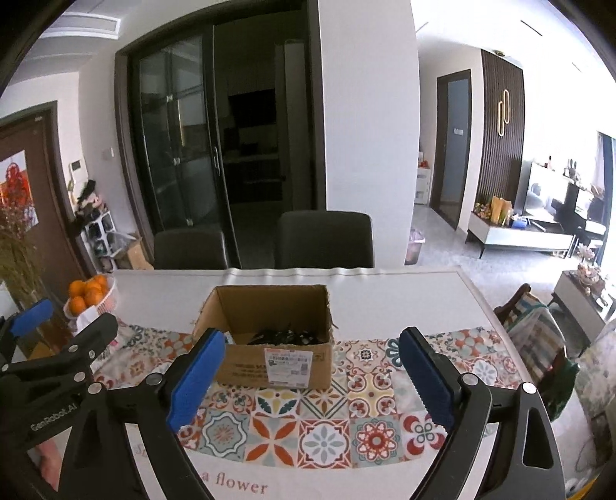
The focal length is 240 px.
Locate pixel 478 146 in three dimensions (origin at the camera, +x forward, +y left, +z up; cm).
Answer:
(188.0, -183.3, 129.6)

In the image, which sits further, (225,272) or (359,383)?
(225,272)

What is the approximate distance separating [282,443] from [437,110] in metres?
4.044

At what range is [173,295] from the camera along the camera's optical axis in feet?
2.242

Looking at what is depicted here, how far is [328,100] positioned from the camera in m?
1.147

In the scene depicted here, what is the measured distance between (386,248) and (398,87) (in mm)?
1145

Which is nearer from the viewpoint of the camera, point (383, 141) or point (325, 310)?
point (325, 310)

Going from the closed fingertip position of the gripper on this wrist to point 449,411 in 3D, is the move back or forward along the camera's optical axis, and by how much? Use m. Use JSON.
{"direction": "back", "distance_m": 0.065}

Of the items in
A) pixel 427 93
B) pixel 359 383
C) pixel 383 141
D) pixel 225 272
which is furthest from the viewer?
pixel 427 93

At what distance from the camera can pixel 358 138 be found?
127.4 centimetres

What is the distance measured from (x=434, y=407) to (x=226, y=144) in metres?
3.646

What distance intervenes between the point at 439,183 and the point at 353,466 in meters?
3.873

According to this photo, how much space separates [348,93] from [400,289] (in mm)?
1172

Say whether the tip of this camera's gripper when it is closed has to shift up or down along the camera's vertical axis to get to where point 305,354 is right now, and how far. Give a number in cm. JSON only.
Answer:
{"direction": "down", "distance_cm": 10.3}

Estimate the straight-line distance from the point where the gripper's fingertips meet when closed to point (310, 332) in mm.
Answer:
416

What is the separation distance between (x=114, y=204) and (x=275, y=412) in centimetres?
216.1

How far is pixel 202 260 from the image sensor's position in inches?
33.08

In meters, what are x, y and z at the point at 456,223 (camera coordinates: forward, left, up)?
(2.674, -1.907, 0.543)

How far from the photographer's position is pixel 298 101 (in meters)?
1.323

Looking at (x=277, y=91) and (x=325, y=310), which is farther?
(x=277, y=91)

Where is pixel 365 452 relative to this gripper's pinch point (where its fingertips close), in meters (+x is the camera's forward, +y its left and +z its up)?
(0.176, -0.092, -0.286)

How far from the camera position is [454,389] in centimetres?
6.7

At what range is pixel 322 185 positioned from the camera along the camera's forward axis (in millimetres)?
1452

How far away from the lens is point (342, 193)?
1475 mm

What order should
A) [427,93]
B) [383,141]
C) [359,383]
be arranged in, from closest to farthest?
[359,383], [383,141], [427,93]

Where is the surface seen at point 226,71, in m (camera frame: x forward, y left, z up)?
(2.322, 1.185, 2.689)

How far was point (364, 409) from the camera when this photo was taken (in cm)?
38.0
